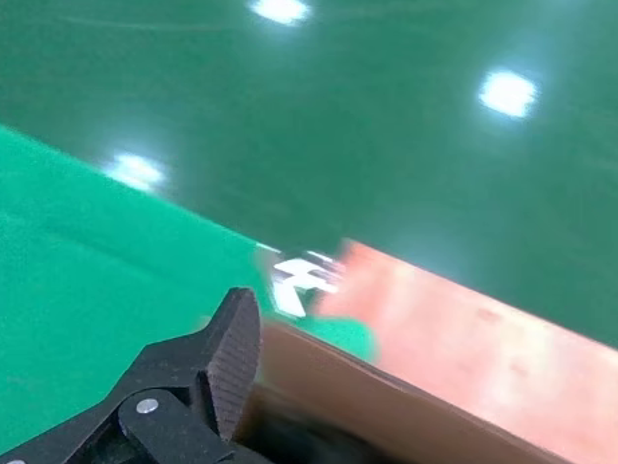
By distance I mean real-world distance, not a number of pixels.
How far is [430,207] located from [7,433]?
1.353 feet

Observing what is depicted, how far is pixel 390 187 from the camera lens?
1.949 feet

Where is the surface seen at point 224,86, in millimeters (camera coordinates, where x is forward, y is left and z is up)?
(651, 86, 153)

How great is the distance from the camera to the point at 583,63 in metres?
0.656

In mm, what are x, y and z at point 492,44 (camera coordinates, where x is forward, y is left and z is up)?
(670, -214, 219)

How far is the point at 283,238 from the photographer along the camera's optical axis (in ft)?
1.864

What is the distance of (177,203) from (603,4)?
0.562 meters

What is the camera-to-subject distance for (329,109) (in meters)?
0.636

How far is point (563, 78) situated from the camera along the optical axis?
0.647m

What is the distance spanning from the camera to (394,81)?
0.650 metres

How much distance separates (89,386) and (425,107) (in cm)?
42.3

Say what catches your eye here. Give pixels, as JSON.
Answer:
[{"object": "blurred carton", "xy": [465, 384]}]

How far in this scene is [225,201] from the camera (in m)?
0.587

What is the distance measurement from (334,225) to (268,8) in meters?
0.283

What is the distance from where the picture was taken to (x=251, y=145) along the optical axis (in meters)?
0.618
